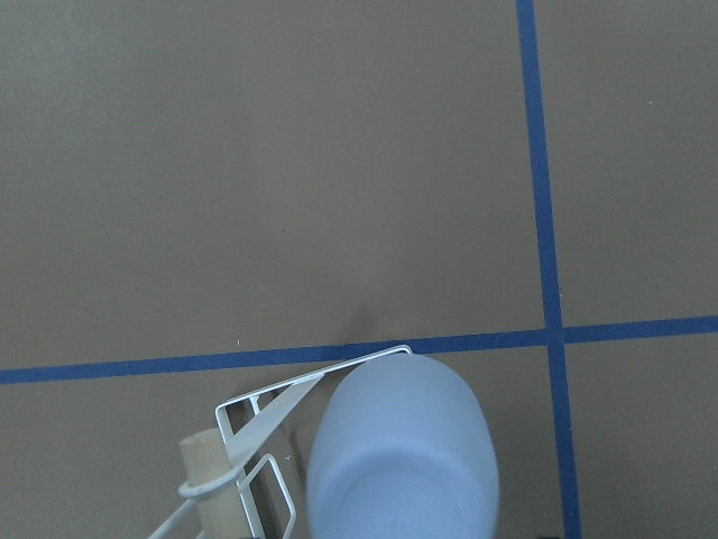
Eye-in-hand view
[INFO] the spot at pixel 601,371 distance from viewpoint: 31.8 cm
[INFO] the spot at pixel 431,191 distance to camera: 33.0 cm
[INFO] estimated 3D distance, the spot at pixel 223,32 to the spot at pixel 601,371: 32.5 cm
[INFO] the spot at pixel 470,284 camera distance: 32.8 cm
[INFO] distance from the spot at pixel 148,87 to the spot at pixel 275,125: 9.3 cm
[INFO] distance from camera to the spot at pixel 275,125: 34.2 cm
